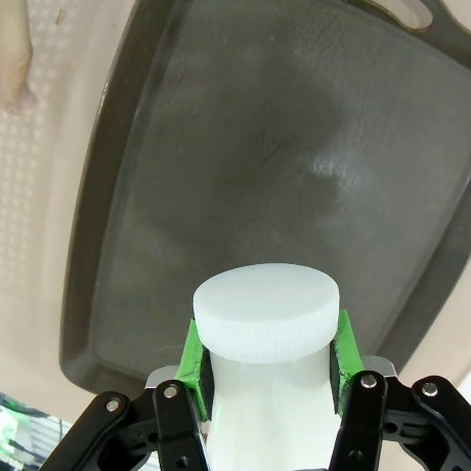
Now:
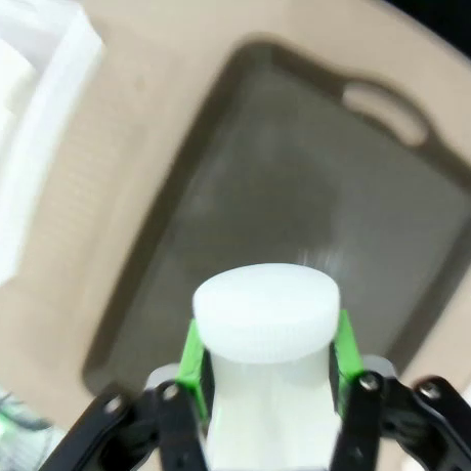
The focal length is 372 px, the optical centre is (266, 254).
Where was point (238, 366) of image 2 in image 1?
moved
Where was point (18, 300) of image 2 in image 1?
out of view
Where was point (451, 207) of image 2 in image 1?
out of view
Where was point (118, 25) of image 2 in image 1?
out of view
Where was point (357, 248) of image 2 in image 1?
[362, 165]
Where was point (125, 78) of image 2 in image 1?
[37, 11]
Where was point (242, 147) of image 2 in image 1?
[192, 58]
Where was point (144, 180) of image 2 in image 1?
[79, 125]
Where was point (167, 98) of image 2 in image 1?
[89, 20]
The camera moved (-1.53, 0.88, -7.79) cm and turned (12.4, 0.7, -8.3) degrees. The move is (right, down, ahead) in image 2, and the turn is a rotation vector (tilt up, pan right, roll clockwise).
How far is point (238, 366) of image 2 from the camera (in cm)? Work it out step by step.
In image 1: it moved, so can't triangulate
Depth by eye: about 12.2 cm
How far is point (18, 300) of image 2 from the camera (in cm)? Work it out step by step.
In image 1: out of view, so can't triangulate
Depth by eye: about 36.0 cm
